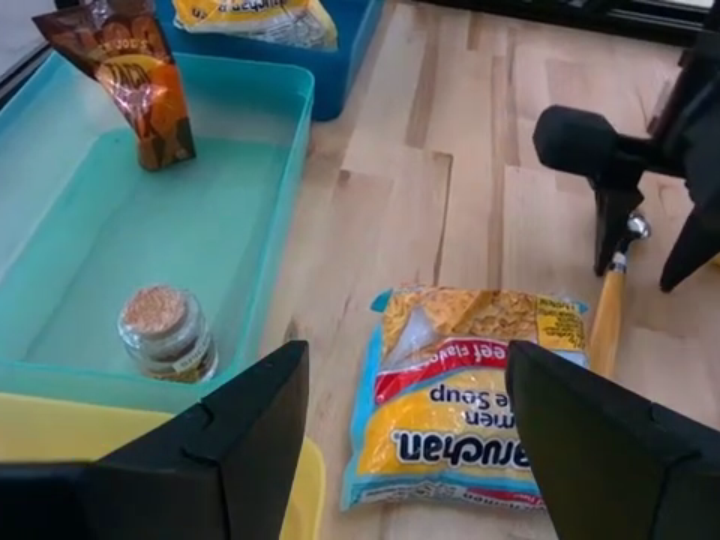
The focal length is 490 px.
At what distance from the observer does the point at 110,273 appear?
313 mm

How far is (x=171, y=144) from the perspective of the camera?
360 mm

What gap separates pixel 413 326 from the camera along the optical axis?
0.813ft

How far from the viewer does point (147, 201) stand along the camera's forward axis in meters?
0.354

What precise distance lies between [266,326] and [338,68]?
0.711 feet

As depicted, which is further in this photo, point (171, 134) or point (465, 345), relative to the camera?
point (171, 134)

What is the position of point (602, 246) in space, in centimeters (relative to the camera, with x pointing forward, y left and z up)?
(32.4, -16.3, 1.6)

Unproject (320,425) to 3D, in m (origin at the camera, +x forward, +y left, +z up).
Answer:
(0.263, 0.022, -0.084)

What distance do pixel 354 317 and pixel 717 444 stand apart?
0.251 meters

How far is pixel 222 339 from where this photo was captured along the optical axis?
0.951ft

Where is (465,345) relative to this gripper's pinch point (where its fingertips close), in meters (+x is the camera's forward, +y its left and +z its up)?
(0.129, -0.040, -0.017)

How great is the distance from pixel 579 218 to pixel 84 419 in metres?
0.350

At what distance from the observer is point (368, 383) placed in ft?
0.827

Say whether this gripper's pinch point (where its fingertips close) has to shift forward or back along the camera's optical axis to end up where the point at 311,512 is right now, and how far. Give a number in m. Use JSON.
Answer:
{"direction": "forward", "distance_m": 0.107}

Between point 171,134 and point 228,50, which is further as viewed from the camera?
point 228,50

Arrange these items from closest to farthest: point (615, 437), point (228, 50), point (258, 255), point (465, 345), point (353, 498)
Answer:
point (615, 437)
point (353, 498)
point (465, 345)
point (258, 255)
point (228, 50)

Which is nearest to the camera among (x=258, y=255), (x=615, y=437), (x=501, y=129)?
(x=615, y=437)

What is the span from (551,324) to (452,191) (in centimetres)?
16.0

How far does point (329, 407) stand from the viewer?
0.882ft

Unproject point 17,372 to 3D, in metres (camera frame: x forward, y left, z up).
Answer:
(0.204, 0.144, -0.043)

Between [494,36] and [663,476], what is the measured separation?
581 mm

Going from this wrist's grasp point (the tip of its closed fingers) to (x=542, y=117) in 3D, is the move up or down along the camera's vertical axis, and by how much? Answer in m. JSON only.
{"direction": "up", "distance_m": 0.116}

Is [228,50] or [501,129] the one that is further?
[501,129]

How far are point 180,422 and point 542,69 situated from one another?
0.547 meters

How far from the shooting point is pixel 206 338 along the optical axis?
254mm

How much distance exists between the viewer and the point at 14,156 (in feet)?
1.022

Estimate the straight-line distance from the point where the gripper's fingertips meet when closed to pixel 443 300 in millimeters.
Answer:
143
